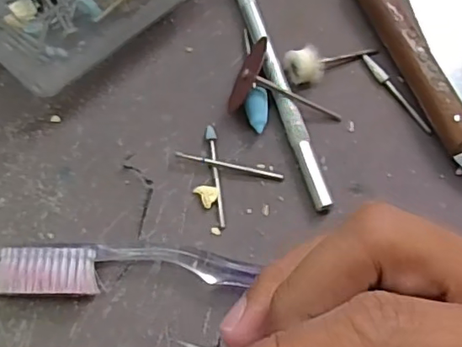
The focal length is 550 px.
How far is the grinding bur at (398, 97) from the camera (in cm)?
23.9
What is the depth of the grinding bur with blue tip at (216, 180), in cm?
22.4
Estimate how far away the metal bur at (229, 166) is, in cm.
22.5
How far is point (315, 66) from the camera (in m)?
0.23
